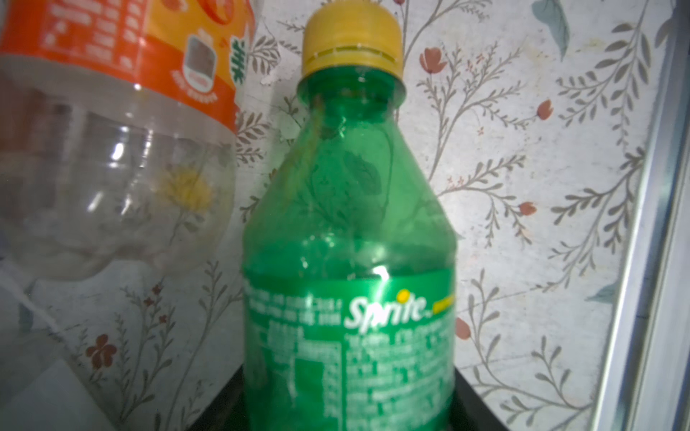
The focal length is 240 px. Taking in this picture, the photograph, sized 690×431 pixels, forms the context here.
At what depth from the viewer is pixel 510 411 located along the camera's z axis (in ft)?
0.378

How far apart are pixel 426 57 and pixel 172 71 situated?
0.337 feet

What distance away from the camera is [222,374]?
113mm

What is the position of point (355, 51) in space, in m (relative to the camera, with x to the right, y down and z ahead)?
(0.003, -0.046, 0.071)

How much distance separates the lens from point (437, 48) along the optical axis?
0.369 feet

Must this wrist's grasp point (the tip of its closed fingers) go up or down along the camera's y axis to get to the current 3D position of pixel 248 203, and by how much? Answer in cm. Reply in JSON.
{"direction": "up", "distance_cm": 5.7}

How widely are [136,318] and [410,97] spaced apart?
6.32 inches

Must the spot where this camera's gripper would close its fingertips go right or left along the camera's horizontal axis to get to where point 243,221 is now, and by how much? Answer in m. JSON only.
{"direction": "left", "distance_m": 0.047}

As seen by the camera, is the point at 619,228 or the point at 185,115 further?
the point at 619,228

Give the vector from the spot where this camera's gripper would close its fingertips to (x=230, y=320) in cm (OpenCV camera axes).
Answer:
(-5.3, -0.5, 1.9)

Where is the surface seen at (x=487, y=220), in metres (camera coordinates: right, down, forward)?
(0.067, 0.002, 0.114)

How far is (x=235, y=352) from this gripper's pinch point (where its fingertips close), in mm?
55

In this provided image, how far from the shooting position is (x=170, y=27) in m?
0.061

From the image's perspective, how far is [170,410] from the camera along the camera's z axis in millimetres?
113

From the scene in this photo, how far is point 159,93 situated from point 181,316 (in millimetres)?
95

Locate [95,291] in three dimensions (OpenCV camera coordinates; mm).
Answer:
(-117, 33, 112)

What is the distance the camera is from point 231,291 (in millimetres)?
113

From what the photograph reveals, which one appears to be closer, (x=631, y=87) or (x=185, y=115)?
(x=185, y=115)

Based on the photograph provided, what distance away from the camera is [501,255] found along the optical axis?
114 mm

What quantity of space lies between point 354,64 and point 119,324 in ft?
0.480

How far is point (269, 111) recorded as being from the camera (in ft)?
0.367

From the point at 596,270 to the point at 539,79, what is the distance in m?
0.089

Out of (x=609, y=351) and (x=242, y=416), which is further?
(x=609, y=351)

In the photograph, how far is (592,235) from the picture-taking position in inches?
4.51

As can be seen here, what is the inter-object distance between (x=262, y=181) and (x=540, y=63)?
14.1 centimetres
